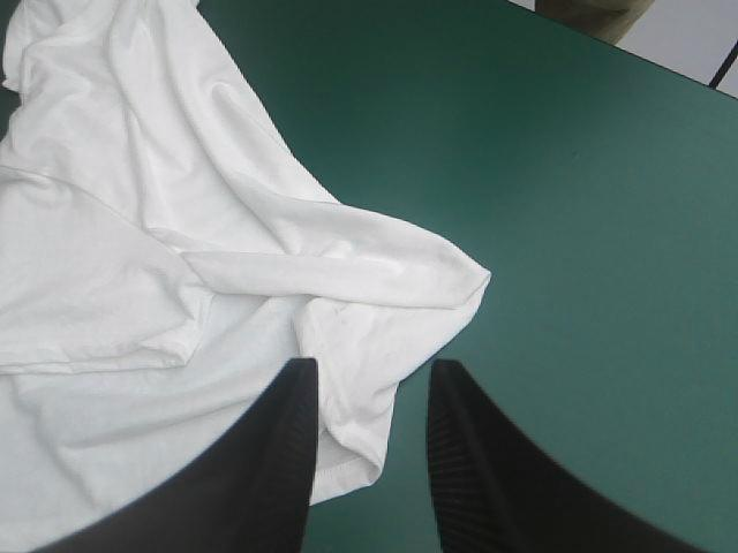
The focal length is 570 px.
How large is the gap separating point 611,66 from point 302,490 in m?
0.56

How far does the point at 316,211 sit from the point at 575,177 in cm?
23.0

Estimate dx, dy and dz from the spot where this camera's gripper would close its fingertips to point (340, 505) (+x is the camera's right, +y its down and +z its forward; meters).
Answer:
(-0.020, 0.139, 0.262)

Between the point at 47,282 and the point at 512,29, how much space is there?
0.47 meters

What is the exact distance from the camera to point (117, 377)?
40.7cm

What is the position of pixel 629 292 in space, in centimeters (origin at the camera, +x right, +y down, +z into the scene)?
(20.7, 3.4, 45.5)

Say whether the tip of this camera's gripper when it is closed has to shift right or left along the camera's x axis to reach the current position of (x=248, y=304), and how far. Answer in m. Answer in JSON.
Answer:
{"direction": "left", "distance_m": 0.092}

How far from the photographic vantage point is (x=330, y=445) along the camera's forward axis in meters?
0.39

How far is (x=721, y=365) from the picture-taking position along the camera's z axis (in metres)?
0.43

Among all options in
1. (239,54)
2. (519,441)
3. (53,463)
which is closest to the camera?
(519,441)

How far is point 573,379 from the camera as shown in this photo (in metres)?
0.42

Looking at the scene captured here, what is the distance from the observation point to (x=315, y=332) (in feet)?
1.38

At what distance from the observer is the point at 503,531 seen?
64 mm

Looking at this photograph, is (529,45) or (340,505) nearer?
(340,505)

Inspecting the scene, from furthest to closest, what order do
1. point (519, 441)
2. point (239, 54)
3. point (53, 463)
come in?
point (239, 54) > point (53, 463) > point (519, 441)

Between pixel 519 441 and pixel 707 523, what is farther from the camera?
pixel 707 523

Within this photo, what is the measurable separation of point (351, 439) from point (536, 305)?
6.93 inches

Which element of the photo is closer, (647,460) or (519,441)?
(519,441)

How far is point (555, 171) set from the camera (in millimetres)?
499

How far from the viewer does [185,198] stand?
0.46 m

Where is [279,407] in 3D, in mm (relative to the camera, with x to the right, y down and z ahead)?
(-15, 26, 95)

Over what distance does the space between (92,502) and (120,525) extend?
368 mm

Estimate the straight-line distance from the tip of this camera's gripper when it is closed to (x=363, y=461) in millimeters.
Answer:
293

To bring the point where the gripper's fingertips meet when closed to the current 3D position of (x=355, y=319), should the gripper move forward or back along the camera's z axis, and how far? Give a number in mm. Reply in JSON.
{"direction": "forward", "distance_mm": 305}

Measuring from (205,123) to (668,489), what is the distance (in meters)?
0.44

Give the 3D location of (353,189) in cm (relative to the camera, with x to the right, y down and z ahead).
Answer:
(-1.2, -5.1, 47.7)

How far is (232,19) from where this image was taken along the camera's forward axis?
53.9 centimetres
